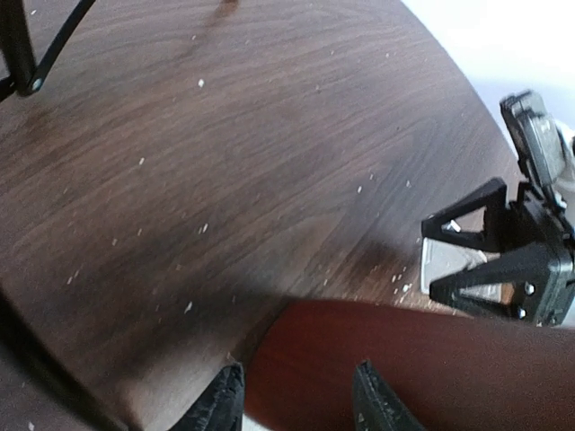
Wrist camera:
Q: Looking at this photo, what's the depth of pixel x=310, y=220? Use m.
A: 0.212 m
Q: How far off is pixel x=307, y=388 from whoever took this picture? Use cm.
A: 11.7 cm
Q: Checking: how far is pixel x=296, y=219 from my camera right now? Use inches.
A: 8.1 in
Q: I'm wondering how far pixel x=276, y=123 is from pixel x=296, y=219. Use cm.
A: 7.8 cm
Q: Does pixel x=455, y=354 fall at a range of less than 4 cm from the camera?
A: No
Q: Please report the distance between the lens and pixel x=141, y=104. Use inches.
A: 6.9 in
